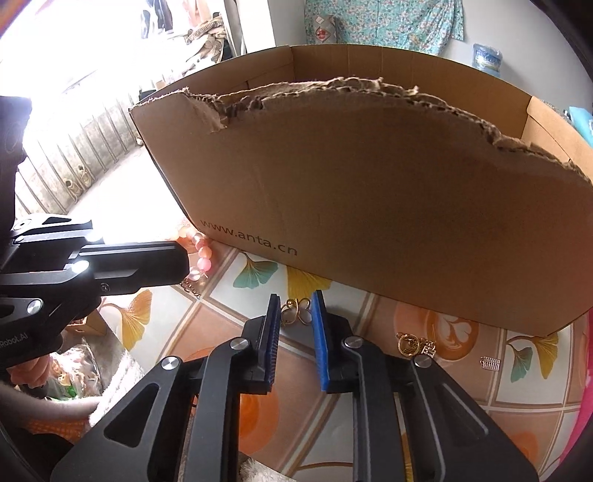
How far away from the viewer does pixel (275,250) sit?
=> 0.142 metres
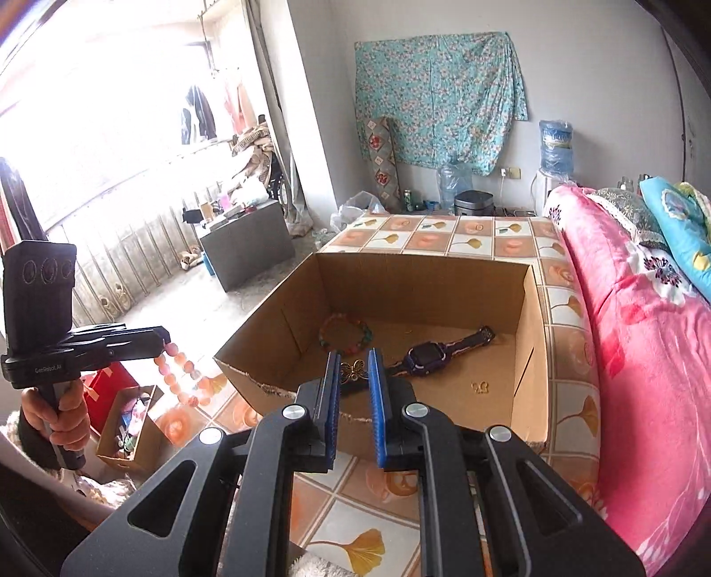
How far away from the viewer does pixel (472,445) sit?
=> 0.069 metres
